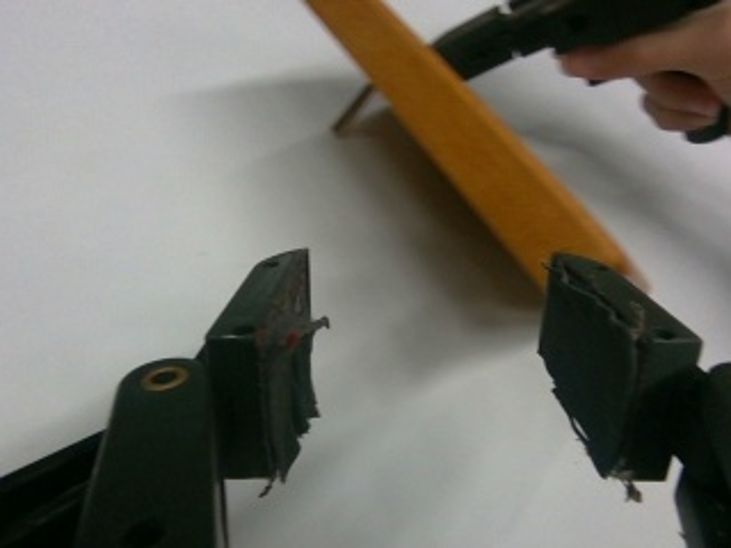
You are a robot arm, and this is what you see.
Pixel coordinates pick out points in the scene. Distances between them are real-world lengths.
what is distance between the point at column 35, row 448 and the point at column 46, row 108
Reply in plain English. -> The Euclidean distance from the point at column 35, row 448 to the point at column 46, row 108 measures 154 mm.
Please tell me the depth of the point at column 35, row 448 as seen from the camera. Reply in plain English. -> Seen from the camera, the point at column 35, row 448 lies at a depth of 147 mm.
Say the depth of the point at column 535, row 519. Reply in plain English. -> The scene depth at the point at column 535, row 519 is 165 mm.
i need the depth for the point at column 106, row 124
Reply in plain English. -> The distance between the camera and the point at column 106, row 124 comes out to 227 mm.
